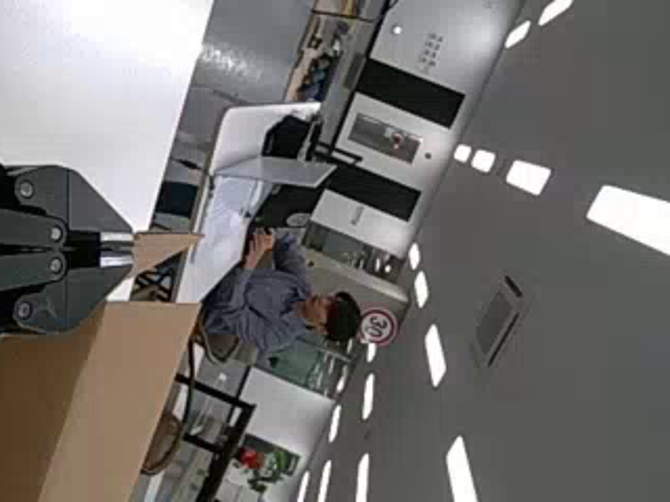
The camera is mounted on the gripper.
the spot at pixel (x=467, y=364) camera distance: 4.56 meters
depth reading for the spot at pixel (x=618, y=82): 3.78 meters
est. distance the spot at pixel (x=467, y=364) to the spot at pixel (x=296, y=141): 3.71 meters
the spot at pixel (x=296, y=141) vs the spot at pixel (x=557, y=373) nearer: the spot at pixel (x=296, y=141)
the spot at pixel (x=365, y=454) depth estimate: 7.01 meters
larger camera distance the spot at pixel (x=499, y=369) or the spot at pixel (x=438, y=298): the spot at pixel (x=438, y=298)
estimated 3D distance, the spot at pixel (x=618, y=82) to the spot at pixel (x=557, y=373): 2.46 meters
